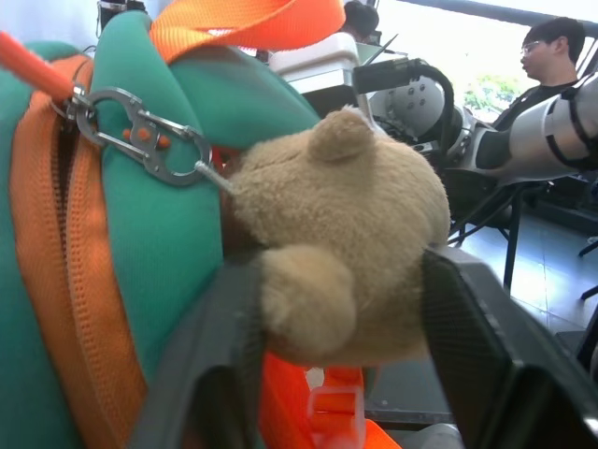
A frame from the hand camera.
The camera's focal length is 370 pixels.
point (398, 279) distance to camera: 9.2 centimetres
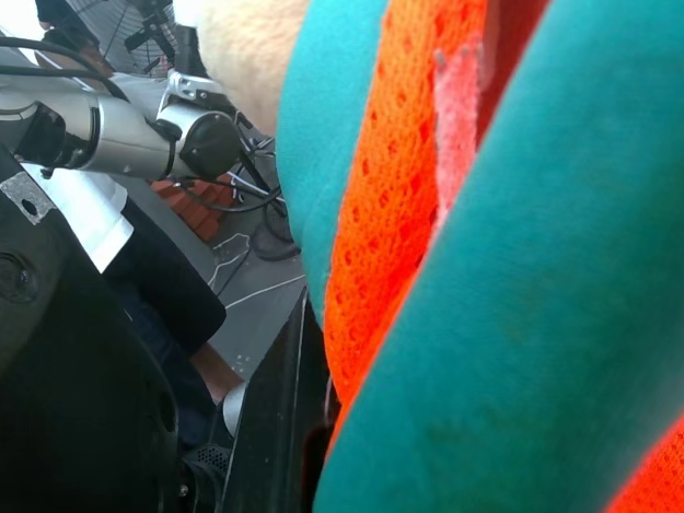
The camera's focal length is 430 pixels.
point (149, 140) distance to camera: 35.5 centimetres
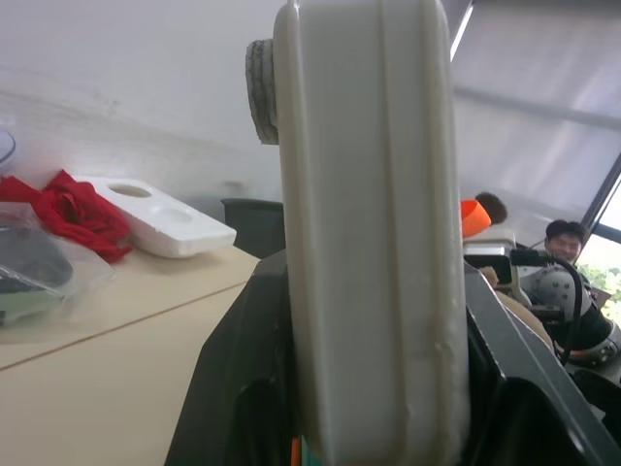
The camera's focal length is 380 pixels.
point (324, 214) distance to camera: 6.0 centimetres
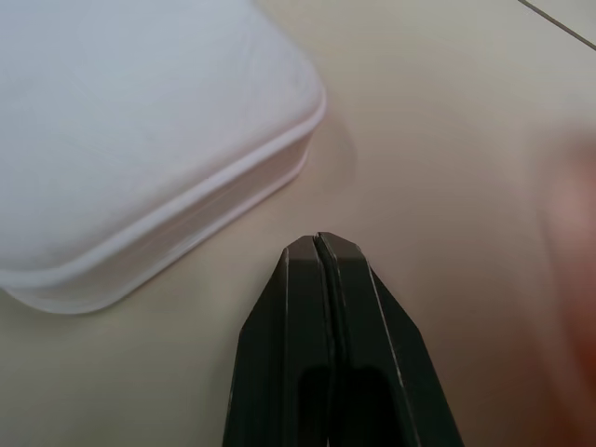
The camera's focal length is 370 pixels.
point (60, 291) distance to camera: 7.1 centimetres
